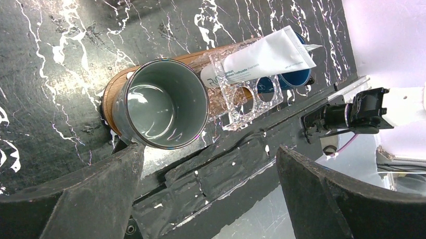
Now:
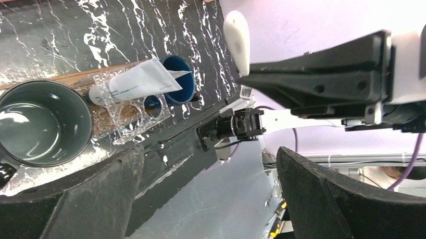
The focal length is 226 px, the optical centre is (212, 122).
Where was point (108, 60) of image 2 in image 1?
[215, 40]
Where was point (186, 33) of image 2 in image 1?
[294, 7]
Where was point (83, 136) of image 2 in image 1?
[199, 119]
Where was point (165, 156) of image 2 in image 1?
[267, 146]
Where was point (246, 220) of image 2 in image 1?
hidden
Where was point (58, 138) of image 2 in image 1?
[172, 121]
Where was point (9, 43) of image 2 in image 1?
[135, 28]
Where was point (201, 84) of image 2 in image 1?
hidden
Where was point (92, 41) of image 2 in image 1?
[201, 21]
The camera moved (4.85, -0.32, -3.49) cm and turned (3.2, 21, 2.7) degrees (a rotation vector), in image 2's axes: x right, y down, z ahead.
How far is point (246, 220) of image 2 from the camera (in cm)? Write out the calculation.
In image 1: hidden, so can't triangulate
Depth ≈ 75.9 cm
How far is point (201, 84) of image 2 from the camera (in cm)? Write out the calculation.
In image 1: hidden, so can't triangulate
Depth ≈ 64.3 cm
